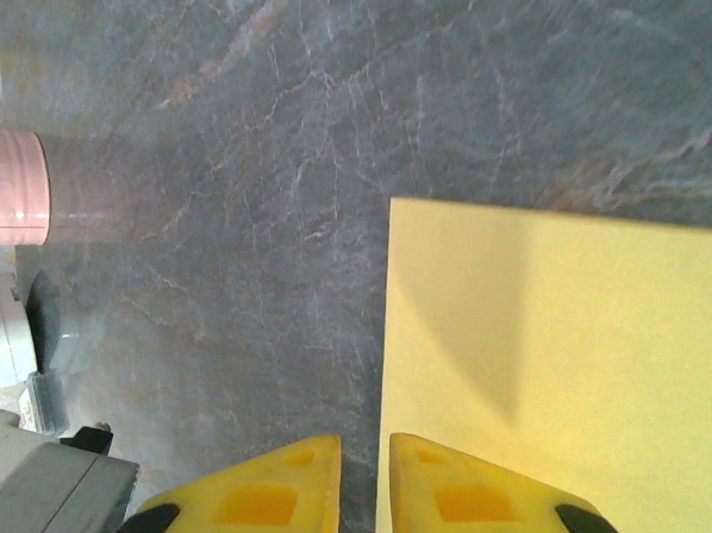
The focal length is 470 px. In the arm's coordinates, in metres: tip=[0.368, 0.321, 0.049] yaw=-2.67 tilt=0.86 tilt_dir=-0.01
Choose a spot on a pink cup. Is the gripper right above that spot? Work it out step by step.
Pink cup: pixel (14, 187)
Spot straight below the gripper: (442, 422)
Offset right in the picture ≈ -0.361 m
Offset up in the picture ≈ 0.081 m
Picture right, in the arm's axes = (cos(yaw), sin(yaw)) = (cos(-2.67), sin(-2.67)) = (-0.891, -0.454)
Picture up, in the arm's axes = (-sin(yaw), cos(yaw)) = (0.454, -0.891)
Move = offset right × picture right + offset up × picture up = -0.361 × (-0.891, -0.454) + 0.081 × (0.454, -0.891) = (0.358, 0.092) m
New position = tip + move = (0.368, 0.321) + (0.358, 0.092) = (0.726, 0.413) m
Distance to move = √(0.358² + 0.092²) = 0.370 m
Lined up (within 0.02 m)? 0.370 ≥ 0.02, so no
